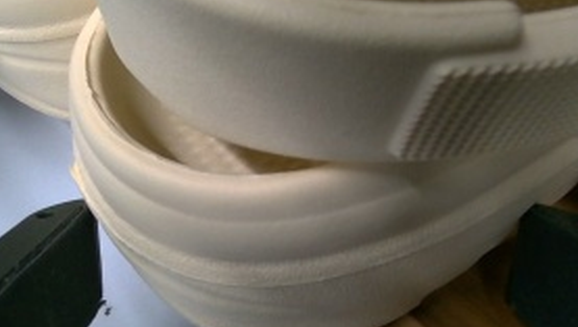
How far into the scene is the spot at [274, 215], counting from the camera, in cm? 6 cm
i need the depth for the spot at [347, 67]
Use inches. 2 in
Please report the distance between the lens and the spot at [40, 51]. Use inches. 5 in
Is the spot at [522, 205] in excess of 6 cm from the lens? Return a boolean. true
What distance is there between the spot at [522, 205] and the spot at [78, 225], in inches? 3 in
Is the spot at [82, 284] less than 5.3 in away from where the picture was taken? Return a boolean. true
